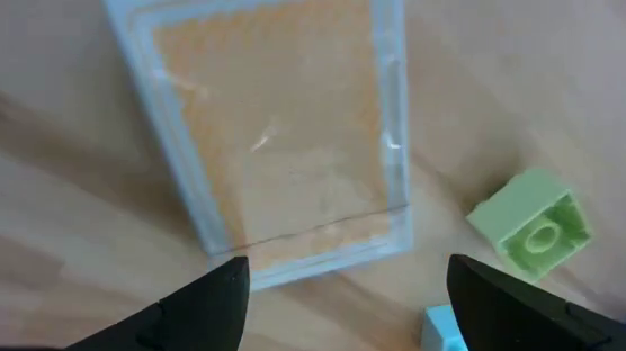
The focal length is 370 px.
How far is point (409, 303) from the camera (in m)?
0.168
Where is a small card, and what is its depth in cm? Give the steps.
Location: (283, 135)
Opposite edges: (164, 146), (407, 138)
Span in pixels = sqrt((407 - 164)^2 + (146 - 138)^2) = 243 px
True span: about 7.8 cm
Distance from the camera = focal length * true span / span in pixels = 370 * 7.8 / 243 = 11.9 cm
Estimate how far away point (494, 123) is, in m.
0.130
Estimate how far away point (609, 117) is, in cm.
13.9
